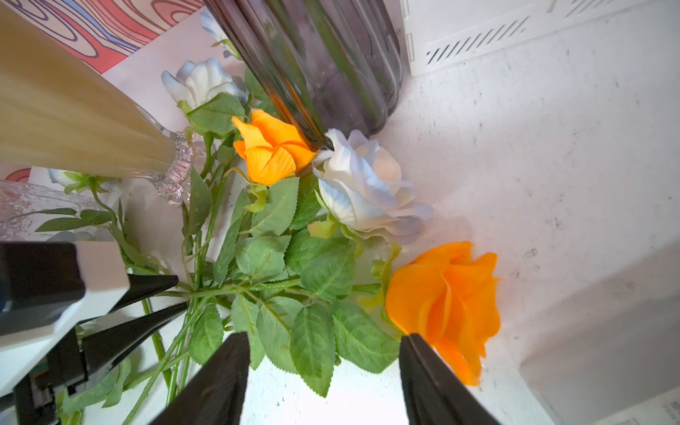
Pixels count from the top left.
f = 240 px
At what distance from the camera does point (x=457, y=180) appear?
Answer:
0.17 m
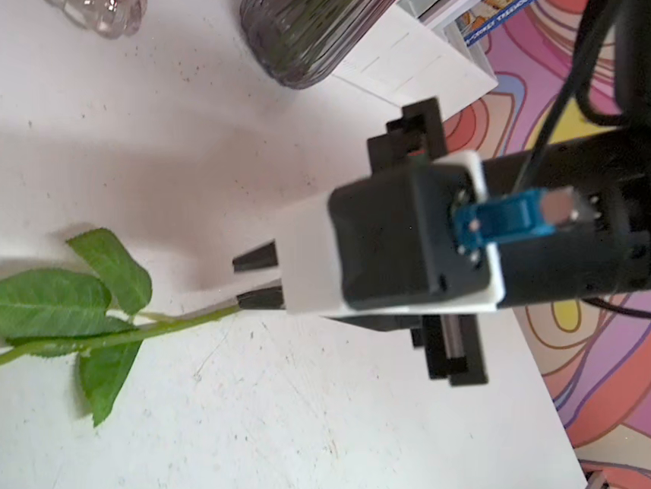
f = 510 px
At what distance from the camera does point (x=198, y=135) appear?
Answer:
0.34 m
